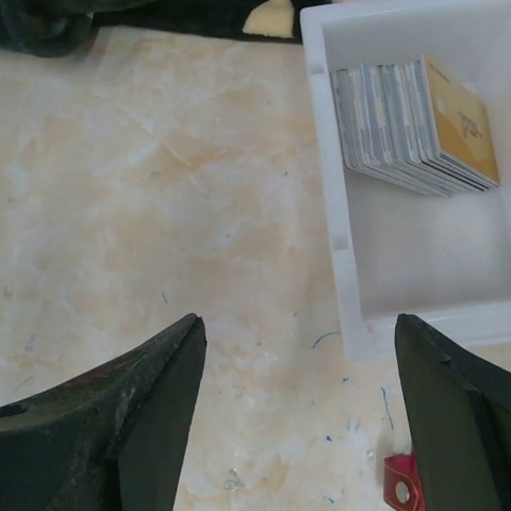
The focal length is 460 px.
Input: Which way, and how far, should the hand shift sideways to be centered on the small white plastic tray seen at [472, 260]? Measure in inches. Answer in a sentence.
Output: With respect to the gripper tips, the lateral displacement of the small white plastic tray is 4.0 inches to the right.
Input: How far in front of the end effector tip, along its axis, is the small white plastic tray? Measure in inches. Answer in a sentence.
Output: The forward offset of the small white plastic tray from the gripper's fingertips along the tool axis is 4.0 inches.
